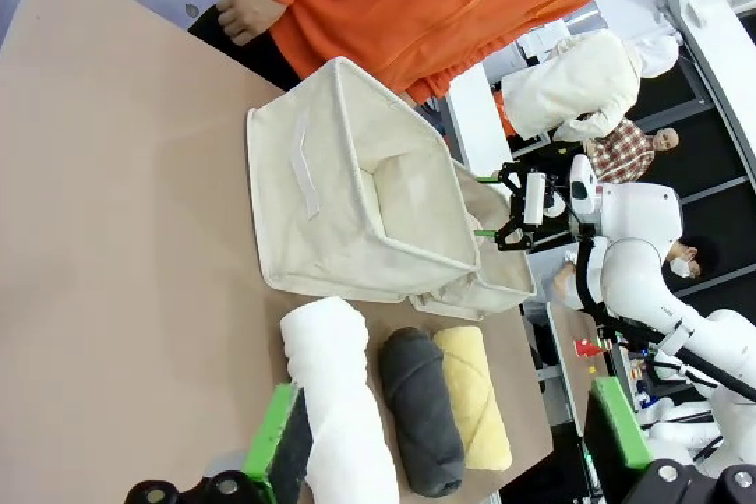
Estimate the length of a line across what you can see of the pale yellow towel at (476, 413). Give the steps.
True size ≈ 22.1 cm
Edge pixels: (456, 327), (491, 471)
Size in pixels = √((491 − 456)² + (471 − 327)²) = 148 px
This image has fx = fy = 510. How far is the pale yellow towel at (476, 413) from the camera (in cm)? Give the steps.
Depth = focal length × true size / size in pixels = 510 × 22.1 / 148 = 76.2 cm
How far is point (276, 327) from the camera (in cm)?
49.0
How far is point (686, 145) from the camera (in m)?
4.26
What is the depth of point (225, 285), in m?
0.44
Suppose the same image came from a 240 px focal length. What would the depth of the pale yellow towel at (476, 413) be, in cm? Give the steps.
Depth = focal length × true size / size in pixels = 240 × 22.1 / 148 = 35.8 cm
